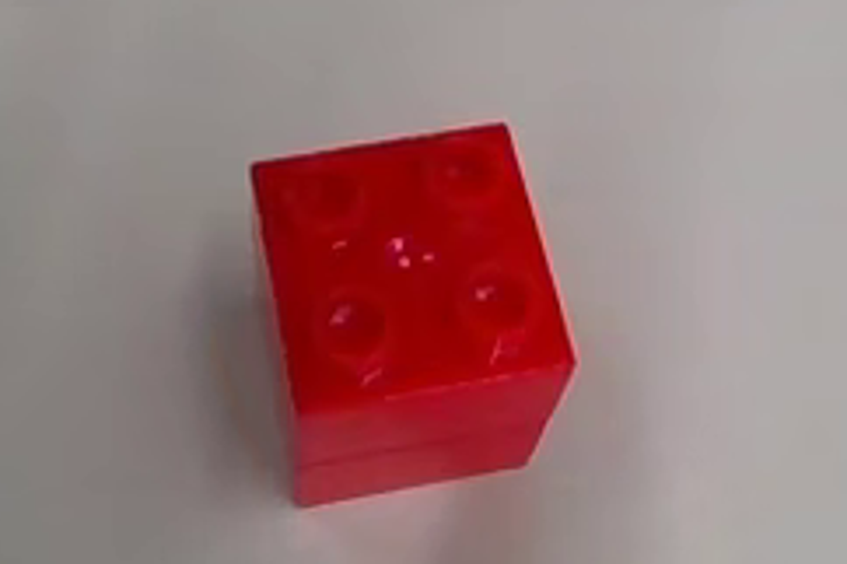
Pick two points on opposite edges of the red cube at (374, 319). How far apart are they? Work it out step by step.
True size ≈ 2.9 cm
Opposite edges: (276, 335), (553, 290)
Apparent size = √((553 − 276)² + (335 − 290)²) = 281 px
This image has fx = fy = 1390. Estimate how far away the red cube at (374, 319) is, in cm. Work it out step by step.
Depth = focal length × true size / apparent size = 1390 × 2.9 / 281 = 14.3 cm
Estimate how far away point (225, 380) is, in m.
0.176
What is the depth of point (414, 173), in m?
0.149
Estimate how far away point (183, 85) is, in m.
0.199
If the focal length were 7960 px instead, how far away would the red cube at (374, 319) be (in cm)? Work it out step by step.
Depth = focal length × true size / apparent size = 7960 × 2.9 / 281 = 82.1 cm
